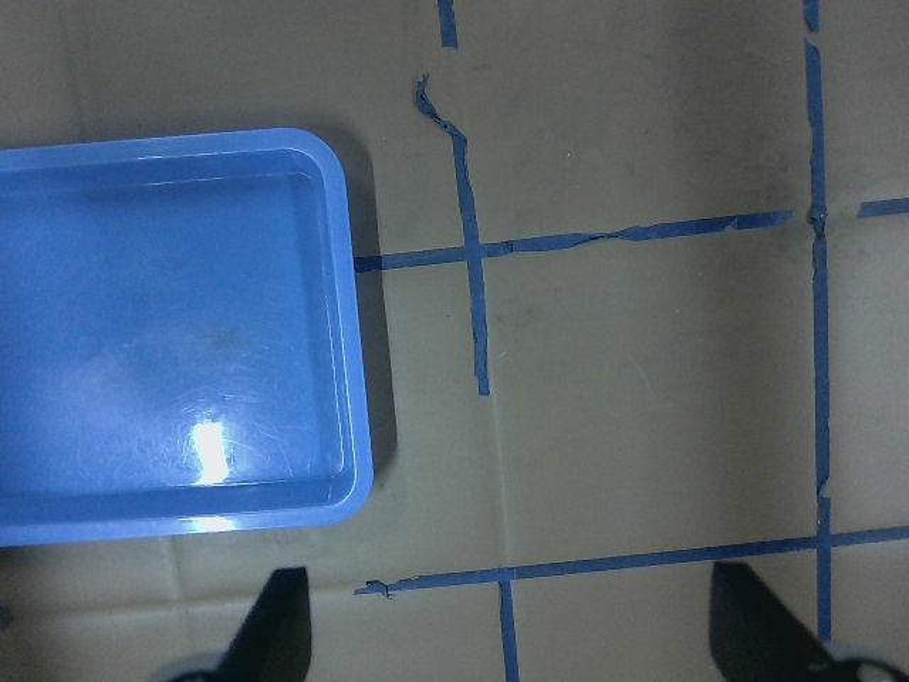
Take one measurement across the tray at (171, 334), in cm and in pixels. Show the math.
True span ≈ 26.5 cm
Edges: (160, 138), (188, 533)
Span in the image = sqrt((188 - 160)^2 + (533 - 138)^2) = 396 px
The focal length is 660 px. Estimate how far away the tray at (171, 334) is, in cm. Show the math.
Distance = focal length * true span / span in the image = 660 * 26.5 / 396 = 44.2 cm
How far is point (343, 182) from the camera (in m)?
0.417
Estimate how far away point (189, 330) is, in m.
0.464
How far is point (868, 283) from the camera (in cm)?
45.8
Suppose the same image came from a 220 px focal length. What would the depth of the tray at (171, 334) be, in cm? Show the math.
Distance = focal length * true span / span in the image = 220 * 26.5 / 396 = 14.7 cm
